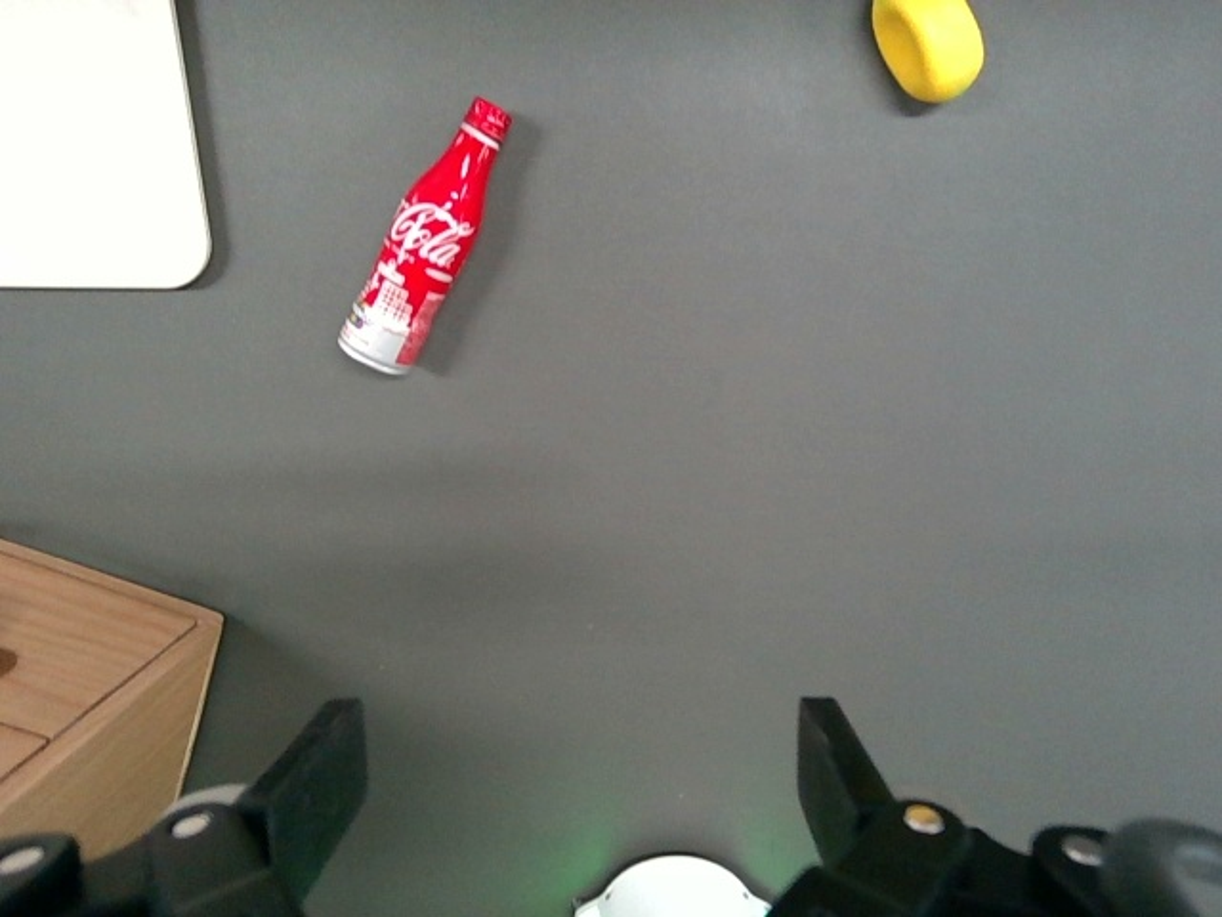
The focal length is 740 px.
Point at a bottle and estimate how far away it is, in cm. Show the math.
Pixel: (426, 247)
Endpoints: (367, 365), (494, 106)
Size in pixels = √((494 − 367)² + (365 − 106)²) = 288 px
Real size ≈ 18.6 cm
Distance from the camera = focal length × real size / size in pixels = 740 × 18.6 / 288 = 47.8 cm
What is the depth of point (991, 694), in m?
0.612
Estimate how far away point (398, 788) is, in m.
0.641
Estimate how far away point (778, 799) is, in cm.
64.2
